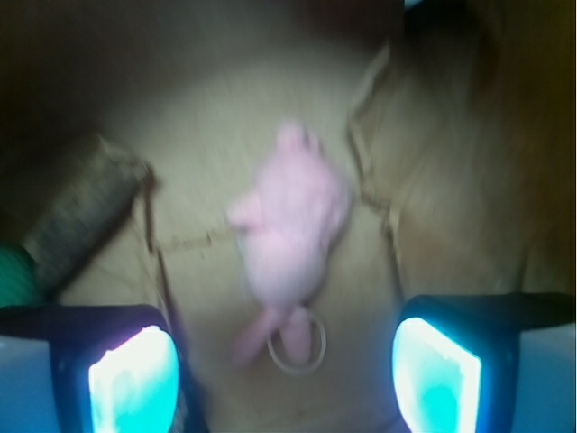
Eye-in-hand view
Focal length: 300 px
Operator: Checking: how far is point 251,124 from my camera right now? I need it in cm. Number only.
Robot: 14.0
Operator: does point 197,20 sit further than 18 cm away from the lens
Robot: No
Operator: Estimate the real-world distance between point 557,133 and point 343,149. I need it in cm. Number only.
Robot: 8.8
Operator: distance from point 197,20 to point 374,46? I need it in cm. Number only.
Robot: 8.2
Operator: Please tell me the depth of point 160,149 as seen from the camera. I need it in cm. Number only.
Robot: 14.0
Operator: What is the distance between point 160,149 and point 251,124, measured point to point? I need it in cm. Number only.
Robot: 4.5
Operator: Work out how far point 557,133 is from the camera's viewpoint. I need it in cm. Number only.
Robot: 10.9
